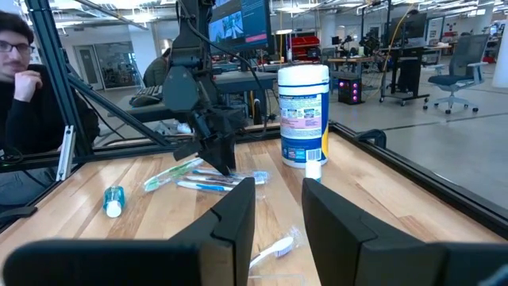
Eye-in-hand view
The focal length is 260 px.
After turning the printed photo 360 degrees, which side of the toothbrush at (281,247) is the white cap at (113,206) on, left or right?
left
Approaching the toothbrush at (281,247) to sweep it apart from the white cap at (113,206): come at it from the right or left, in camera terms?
left
